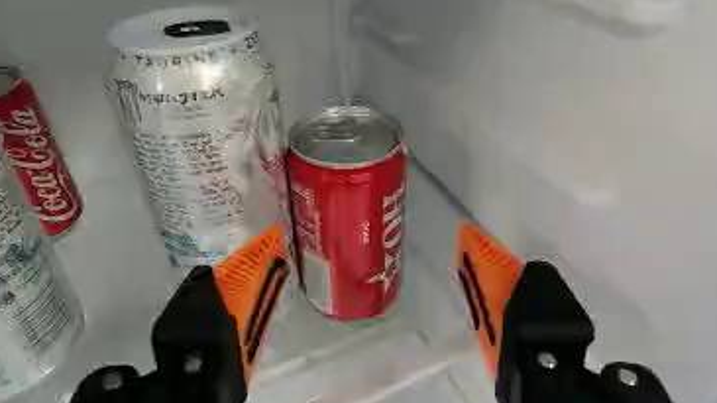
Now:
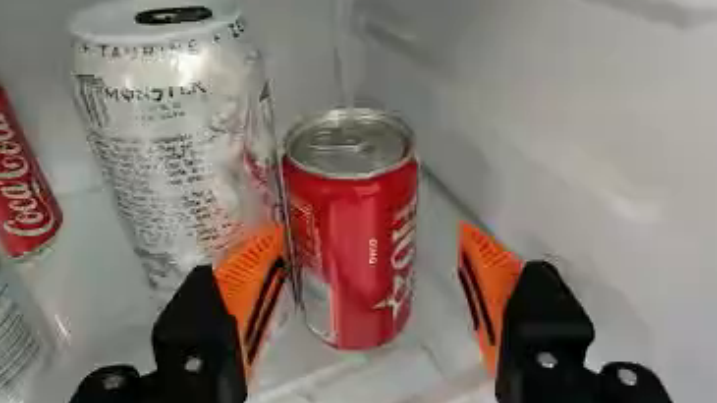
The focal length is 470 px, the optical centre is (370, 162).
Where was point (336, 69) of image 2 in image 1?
[334, 60]
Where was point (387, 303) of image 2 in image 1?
[379, 278]
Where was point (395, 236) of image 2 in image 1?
[386, 219]
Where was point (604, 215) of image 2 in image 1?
[570, 201]
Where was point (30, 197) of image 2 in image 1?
[55, 186]
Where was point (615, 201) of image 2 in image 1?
[580, 189]
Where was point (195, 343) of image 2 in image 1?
on the gripper
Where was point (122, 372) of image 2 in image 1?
on the gripper
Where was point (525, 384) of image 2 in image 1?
on the gripper
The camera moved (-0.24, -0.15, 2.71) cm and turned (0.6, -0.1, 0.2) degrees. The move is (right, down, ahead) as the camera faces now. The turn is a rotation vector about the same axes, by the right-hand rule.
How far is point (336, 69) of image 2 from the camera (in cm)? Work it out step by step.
Same point in image 1: (334, 60)
Lens distortion: small
Corrected for the turn = (334, 60) rotated by (-0.6, 0.1, -0.2) degrees = (335, 65)
Disparity in y = 65 − 69 = -4 px, too small to triangulate
Estimated depth ≈ 39.5 cm
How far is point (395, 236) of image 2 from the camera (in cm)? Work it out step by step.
Same point in image 1: (386, 219)
Lens distortion: small
Corrected for the turn = (386, 219) rotated by (-0.6, 0.1, -0.2) degrees = (387, 224)
Disparity in y = 224 − 236 = -12 px
Pixels from centre = 224 − 162 = 62 px
Depth = (focal length × move down − pixels from centre × move ahead) / disparity = (470 × (-0.15) − 62 × 2.71) / (-12) = (-70.5 − 168.02) / (-12) = -238.52 / (-12) = 19.9 cm
